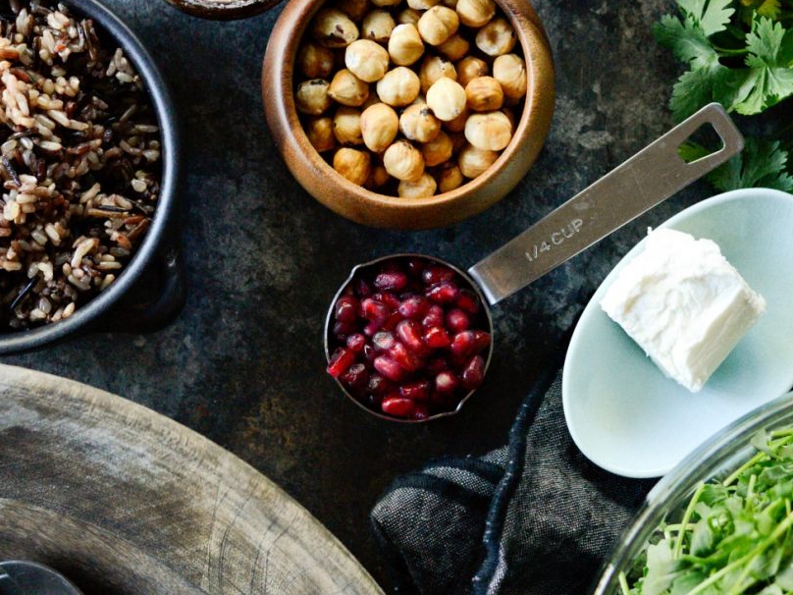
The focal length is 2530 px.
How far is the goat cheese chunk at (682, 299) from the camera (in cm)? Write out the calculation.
Edge pixels: (631, 251), (733, 349)
Actual size: about 4.5 cm
Size in pixels = sqrt((733 - 631)^2 + (349 - 251)^2) = 141 px
Distance = focal length * actual size / size in pixels = 2530 * 4.5 / 141 = 80.7 cm
